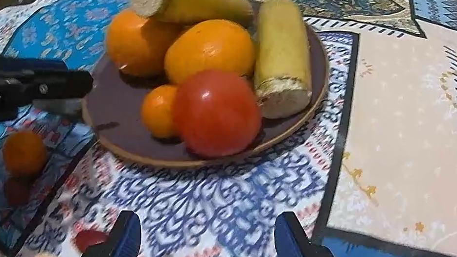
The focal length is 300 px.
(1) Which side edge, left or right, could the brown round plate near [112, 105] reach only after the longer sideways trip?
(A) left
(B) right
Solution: (B) right
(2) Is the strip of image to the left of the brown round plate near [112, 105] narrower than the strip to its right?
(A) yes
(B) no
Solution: (A) yes
